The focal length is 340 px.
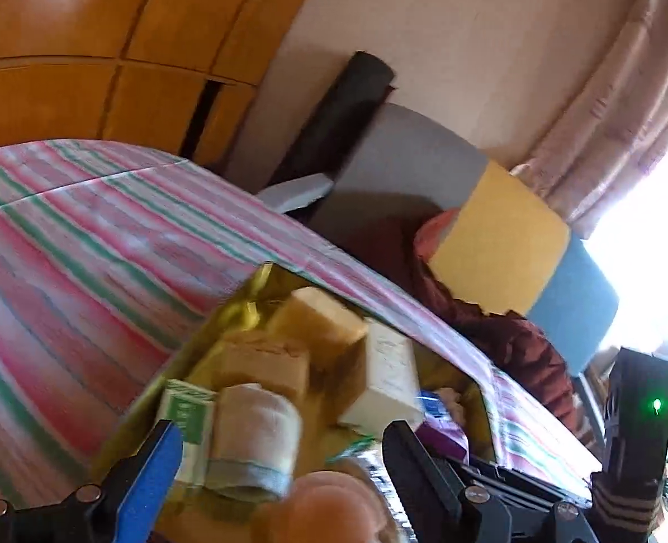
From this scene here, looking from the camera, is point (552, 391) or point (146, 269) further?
point (552, 391)

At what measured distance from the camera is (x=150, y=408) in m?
0.160

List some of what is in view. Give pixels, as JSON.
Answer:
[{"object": "patterned curtain", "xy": [625, 107]}]

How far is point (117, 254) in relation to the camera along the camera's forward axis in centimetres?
30.3

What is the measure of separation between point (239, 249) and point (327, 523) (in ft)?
1.125

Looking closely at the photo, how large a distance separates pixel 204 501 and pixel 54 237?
0.302m

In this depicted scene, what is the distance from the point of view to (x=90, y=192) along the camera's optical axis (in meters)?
0.370

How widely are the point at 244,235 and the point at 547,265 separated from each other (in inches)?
38.95

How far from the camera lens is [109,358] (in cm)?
20.6

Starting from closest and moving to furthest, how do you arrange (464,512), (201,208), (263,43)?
1. (464,512)
2. (201,208)
3. (263,43)

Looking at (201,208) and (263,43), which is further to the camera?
(263,43)

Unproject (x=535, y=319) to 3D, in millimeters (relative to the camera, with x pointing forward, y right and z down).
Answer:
(1012, 688, 129)

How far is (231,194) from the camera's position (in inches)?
22.16

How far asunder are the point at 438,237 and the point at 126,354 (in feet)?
3.020

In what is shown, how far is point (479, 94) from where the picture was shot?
3.633 ft

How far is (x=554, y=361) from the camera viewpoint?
685 mm

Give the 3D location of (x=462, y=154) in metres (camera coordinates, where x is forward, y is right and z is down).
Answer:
(1.009, 0.415, -0.383)

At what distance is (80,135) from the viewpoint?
588 millimetres
